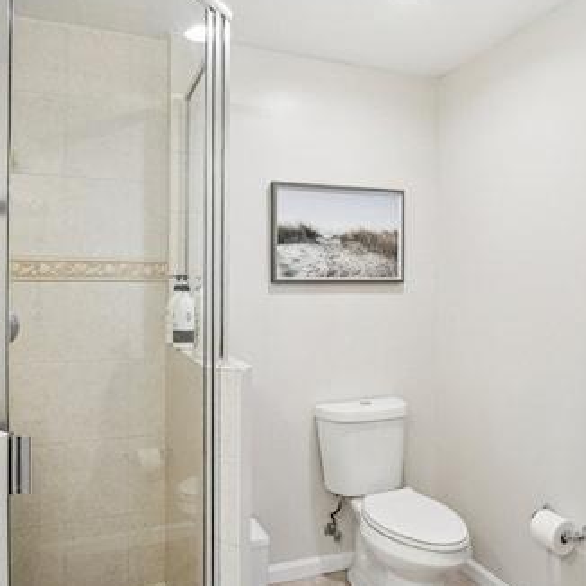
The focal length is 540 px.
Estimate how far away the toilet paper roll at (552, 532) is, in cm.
187.5
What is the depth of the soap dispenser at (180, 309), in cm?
152.2
